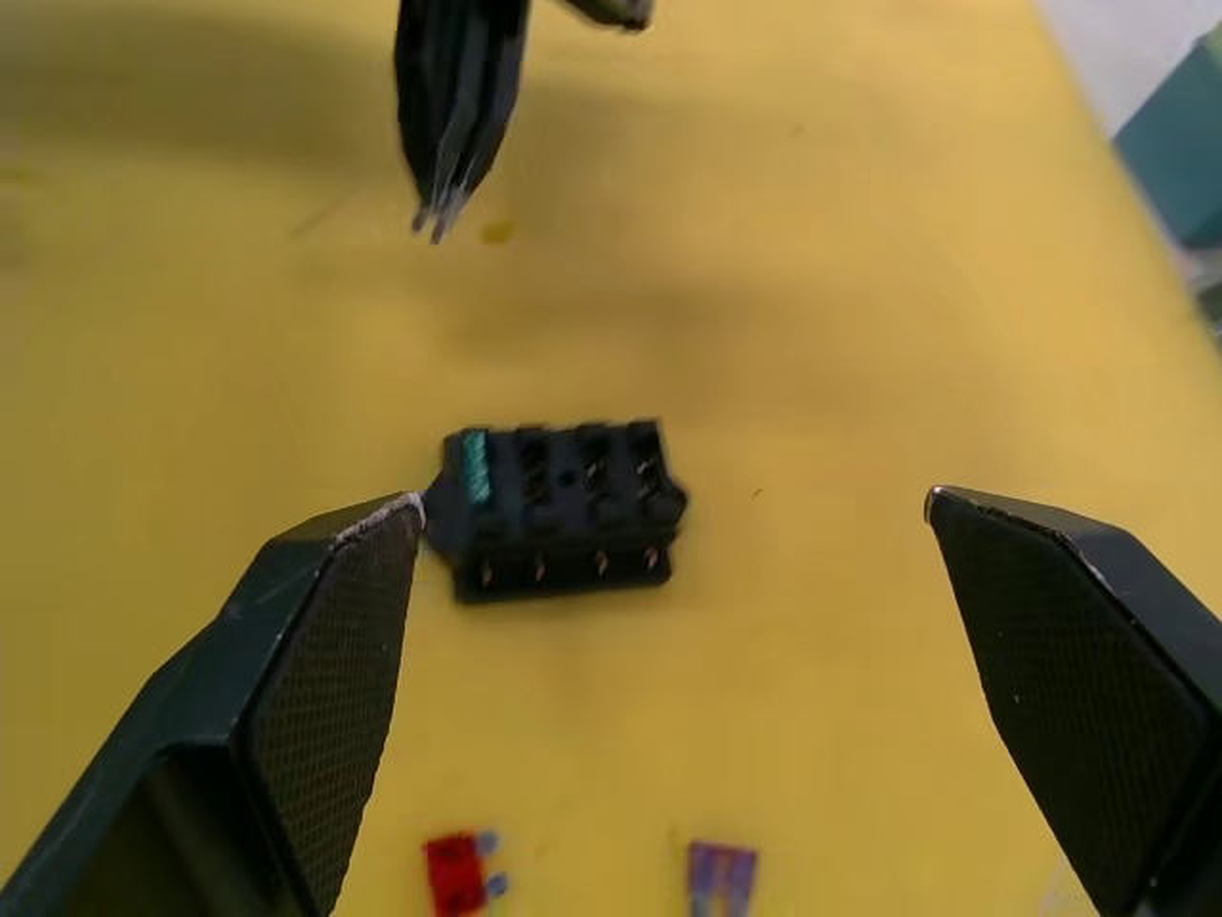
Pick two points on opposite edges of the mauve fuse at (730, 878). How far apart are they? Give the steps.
Actual size: about 1.8 cm
Edge pixels: (688, 878), (753, 878)
Size in pixels = 753 - 688 = 65 px
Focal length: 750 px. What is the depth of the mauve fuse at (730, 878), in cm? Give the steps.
Distance = focal length * actual size / size in pixels = 750 * 1.8 / 65 = 20.8 cm
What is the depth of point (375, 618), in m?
0.085
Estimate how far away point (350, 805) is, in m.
0.076
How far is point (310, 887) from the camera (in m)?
0.066
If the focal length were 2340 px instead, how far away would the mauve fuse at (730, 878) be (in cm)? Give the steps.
Distance = focal length * actual size / size in pixels = 2340 * 1.8 / 65 = 64.8 cm
